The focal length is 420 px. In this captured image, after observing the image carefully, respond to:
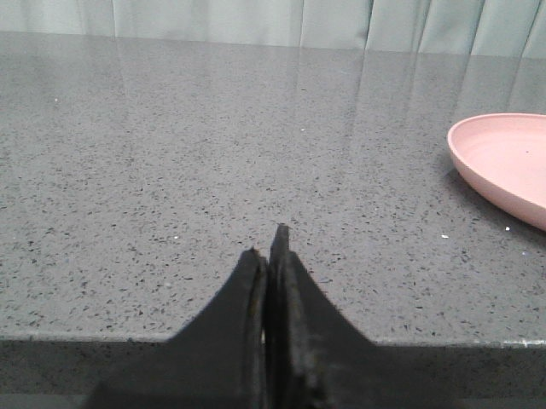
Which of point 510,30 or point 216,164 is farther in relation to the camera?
point 510,30

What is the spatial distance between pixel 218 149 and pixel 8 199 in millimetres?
149

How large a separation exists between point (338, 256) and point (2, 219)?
193 millimetres

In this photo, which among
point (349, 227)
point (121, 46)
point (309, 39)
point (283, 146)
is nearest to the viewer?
point (349, 227)

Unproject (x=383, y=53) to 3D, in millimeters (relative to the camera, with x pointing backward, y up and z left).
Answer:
(-724, 228, -189)

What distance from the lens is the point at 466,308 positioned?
0.652 feet

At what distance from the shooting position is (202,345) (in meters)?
0.068

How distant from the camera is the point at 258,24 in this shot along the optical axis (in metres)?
0.718

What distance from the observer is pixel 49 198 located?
0.266 metres

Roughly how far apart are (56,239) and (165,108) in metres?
0.222

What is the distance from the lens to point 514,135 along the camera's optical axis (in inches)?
14.57

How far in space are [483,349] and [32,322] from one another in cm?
19.3

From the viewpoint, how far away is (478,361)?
0.183 meters

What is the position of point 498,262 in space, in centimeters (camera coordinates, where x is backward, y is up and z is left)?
(-23.1, -4.2, -12.3)

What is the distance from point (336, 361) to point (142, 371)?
0.094 ft

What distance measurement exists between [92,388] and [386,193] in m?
0.208

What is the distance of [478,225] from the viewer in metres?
0.263

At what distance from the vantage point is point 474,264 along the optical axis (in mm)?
228

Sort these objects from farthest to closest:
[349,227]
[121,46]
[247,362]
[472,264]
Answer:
1. [121,46]
2. [349,227]
3. [472,264]
4. [247,362]

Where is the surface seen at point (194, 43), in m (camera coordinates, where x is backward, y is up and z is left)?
(-0.709, 0.239, 0.133)

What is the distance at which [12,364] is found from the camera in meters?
0.176

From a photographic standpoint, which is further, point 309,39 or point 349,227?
point 309,39

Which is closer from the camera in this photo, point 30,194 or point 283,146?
point 30,194
